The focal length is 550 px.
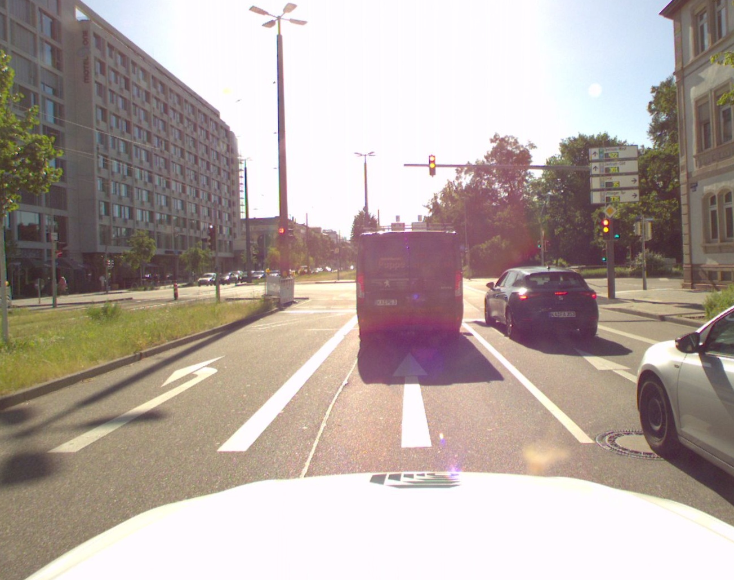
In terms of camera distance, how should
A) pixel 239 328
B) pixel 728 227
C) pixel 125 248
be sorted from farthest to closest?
pixel 125 248 > pixel 728 227 > pixel 239 328

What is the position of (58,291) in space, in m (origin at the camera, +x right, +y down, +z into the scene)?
(-26.97, 0.03, 50.53)

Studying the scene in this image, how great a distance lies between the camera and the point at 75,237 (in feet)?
214

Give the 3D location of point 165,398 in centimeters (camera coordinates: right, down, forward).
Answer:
(-233, 125, 669)

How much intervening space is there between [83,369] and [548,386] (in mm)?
6524

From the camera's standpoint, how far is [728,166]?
1906 cm

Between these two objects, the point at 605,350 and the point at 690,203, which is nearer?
the point at 605,350

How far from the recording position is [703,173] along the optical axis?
20750 millimetres

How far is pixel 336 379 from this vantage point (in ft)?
24.6

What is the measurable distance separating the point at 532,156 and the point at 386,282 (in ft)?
213

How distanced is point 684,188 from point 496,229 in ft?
127

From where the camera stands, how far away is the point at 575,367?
7749 millimetres

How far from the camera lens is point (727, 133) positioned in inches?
905

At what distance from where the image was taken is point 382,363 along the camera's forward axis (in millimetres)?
8579

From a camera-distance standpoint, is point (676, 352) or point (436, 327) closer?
point (676, 352)

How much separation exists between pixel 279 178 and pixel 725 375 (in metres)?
21.7

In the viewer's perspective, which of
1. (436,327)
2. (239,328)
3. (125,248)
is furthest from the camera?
(125,248)

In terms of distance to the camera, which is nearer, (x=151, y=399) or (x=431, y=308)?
(x=151, y=399)

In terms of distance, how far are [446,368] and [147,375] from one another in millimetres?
4352

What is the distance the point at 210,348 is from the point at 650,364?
8.25m

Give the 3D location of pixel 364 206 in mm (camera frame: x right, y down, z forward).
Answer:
(-31, -9054, 59418)

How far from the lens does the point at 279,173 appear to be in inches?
923

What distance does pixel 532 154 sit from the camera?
69077 millimetres
